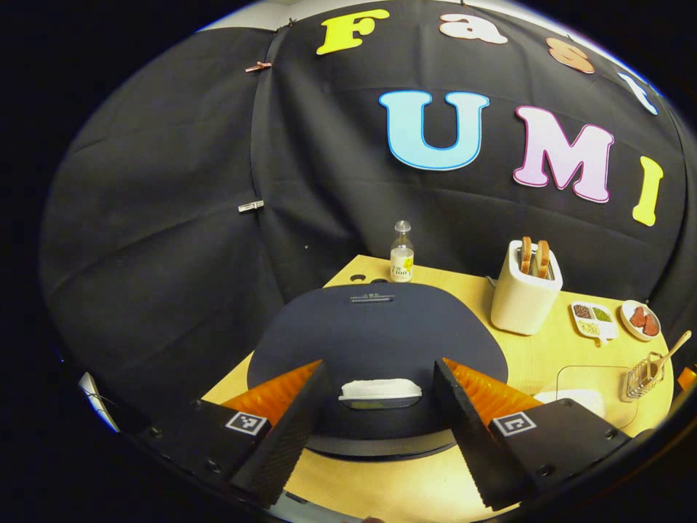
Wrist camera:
- Is the separation between the pale lid button at (379, 390) and the camera under 30cm? Return a boolean.
= True
- Estimate how far from the lens the point at (479, 132) is. Answer in cm. Number only.
= 48.0
- Estimate depth: the point at (421, 193). Answer in cm. Number only.
= 65.0
- Guess how far the point at (251, 242) is from the lens. Answer in cm. Number only.
= 87.3
- Would you say the point at (330, 272) or the point at (403, 184) is farther from the camera?
= point at (330, 272)
- depth of the point at (519, 337)
Answer in cm. Number only.
= 38.6
- How far does the point at (504, 322) lie from the point of view of this shot? Answer in cm. Number only.
= 40.5
- what's the real distance the pale lid button at (379, 390) to the point at (504, 322)
Answer in cm. Number only.
= 42.3
